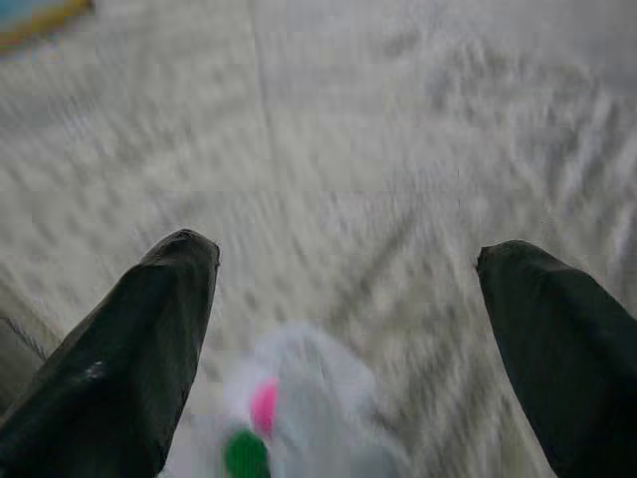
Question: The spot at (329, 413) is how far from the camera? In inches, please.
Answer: 6.6

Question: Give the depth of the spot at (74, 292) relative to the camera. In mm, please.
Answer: 186

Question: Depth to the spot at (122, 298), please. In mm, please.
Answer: 66

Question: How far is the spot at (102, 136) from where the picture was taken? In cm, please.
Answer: 25.6

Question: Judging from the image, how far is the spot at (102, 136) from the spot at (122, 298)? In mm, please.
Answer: 229

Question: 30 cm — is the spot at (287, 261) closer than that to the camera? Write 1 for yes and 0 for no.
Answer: 1

